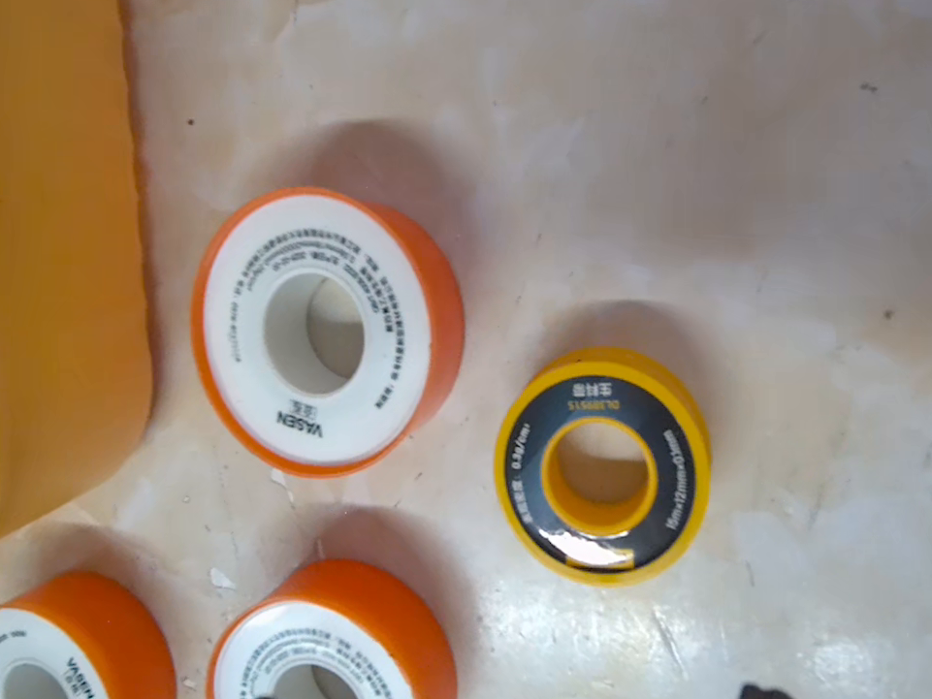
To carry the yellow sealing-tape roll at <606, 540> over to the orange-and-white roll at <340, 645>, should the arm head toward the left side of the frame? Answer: yes
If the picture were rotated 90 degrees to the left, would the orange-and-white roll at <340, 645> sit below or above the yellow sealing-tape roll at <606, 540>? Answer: below
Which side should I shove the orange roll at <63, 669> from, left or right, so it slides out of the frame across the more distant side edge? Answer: left
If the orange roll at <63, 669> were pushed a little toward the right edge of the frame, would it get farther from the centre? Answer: no
